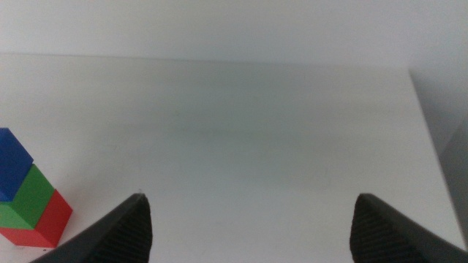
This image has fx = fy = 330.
Question: tool tip to the green cube at x=22, y=211, distance please
Answer: 0.311 meters

Question: Can you tell how far the small matte dark-blue cube at x=15, y=157 is from the camera?
Answer: 0.322 meters

Question: Q: lateral offset of the small matte dark-blue cube at x=15, y=157 from the end effector's fingertips.
Answer: 0.220 meters left

